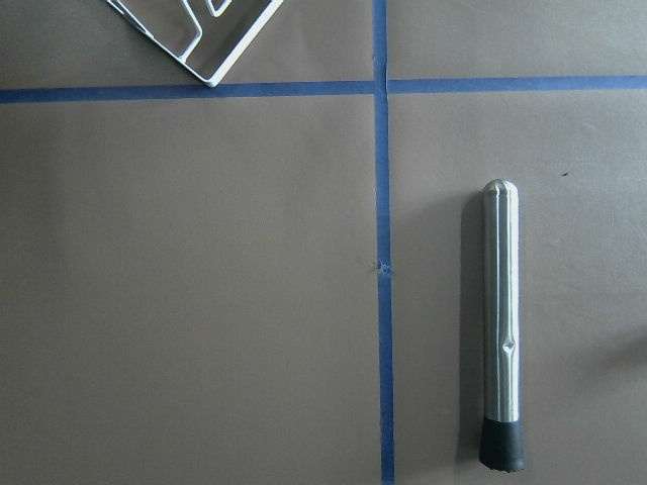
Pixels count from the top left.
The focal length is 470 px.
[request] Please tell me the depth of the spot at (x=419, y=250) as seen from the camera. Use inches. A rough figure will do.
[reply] 14in
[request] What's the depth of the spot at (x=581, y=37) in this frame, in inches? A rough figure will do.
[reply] 14in
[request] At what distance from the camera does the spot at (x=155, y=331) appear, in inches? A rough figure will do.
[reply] 14in
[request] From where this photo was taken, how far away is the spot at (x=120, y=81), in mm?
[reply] 340mm
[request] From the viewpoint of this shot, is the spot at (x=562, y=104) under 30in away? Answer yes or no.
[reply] yes
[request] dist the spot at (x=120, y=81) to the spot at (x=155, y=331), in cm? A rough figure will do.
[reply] 19cm
